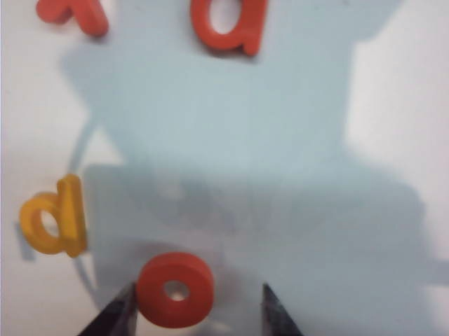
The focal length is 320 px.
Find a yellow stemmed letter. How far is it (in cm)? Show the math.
Position in the image: (55, 216)
Endpoints: (19, 221), (83, 214)
Span in pixels = sqrt((83 - 19)^2 + (221 - 214)^2) = 64 px
Real span ≈ 2.5 cm
Distance = focal length * real span / span in pixels = 320 * 2.5 / 64 = 12.5 cm
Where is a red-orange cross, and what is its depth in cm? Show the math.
Position in the image: (74, 12)
Endpoints: (40, 18), (106, 18)
Span in pixels = 106 - 40 = 66 px
Real span ≈ 2.0 cm
Distance = focal length * real span / span in pixels = 320 * 2.0 / 66 = 9.7 cm
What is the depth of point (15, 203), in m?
0.123
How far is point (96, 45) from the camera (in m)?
0.100
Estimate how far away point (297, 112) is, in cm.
9.8
